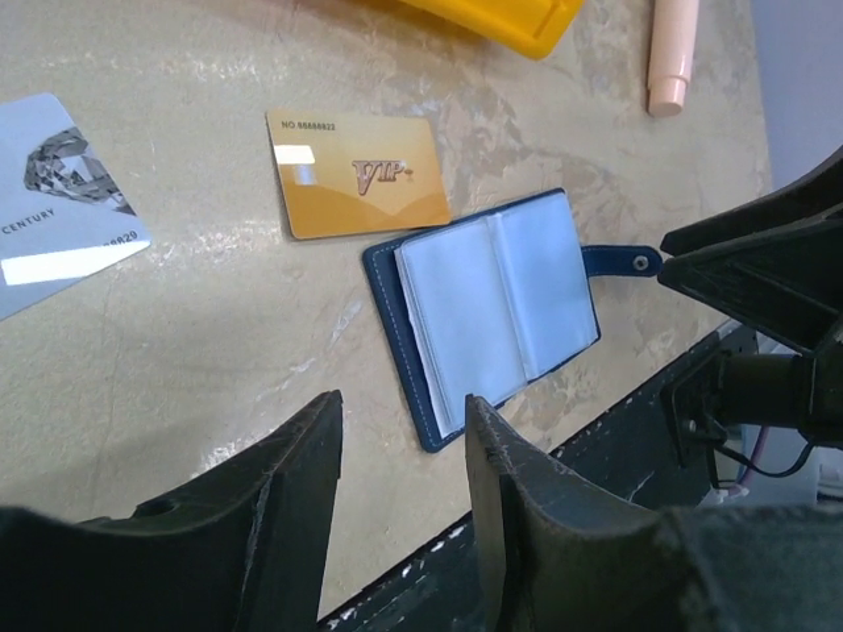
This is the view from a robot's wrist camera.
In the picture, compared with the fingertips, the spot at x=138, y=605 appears lower.
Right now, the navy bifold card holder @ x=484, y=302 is 13 centimetres from the gripper tips.
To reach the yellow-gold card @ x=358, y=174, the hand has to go left.
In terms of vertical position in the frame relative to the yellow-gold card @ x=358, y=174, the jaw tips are further down.
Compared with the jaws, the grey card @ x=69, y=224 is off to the left.
